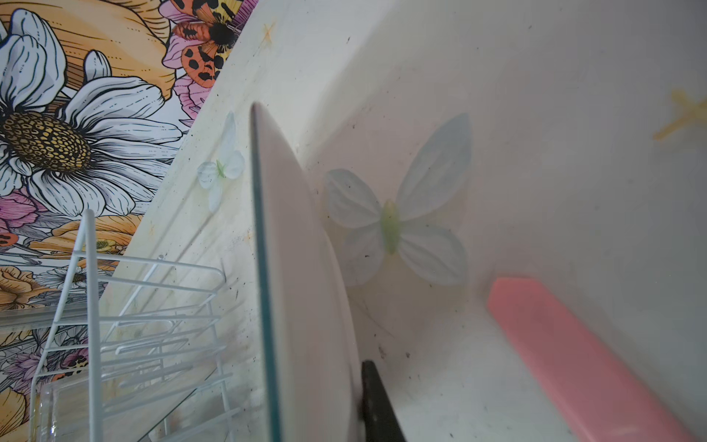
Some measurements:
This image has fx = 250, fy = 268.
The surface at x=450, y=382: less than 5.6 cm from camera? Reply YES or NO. NO
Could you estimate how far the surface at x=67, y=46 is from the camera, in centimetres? 26.7 cm
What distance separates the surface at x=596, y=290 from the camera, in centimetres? 9.8 cm
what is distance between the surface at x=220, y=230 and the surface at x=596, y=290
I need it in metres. 0.313 m
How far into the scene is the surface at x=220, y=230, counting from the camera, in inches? 11.4 in
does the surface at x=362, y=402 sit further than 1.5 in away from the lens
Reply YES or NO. YES
